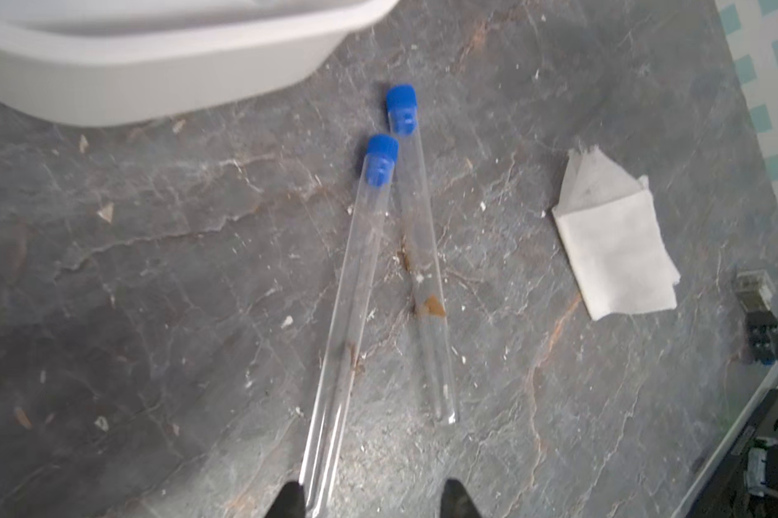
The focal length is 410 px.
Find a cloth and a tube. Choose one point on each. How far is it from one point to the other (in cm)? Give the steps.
Cloth: at (618, 247), depth ≈ 26.5 cm
Tube: at (348, 328), depth ≈ 18.6 cm
Offset across the image ≈ 17.3 cm
Depth offset = 26.5 − 18.6 = 7.9 cm
Distance = √(offset across the image² + depth offset²) = √(17.3² + 7.9²) = 19.0 cm
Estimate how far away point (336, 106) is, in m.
0.200
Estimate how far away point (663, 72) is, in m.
0.384
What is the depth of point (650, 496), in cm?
27.9
